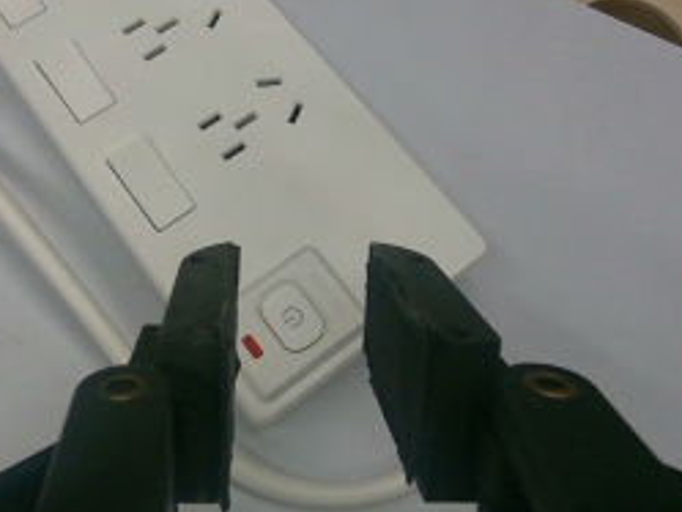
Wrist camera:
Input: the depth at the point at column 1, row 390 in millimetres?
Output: 170 millimetres
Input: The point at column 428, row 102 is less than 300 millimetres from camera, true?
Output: yep
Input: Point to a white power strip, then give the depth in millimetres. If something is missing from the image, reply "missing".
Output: column 206, row 135, 180 millimetres
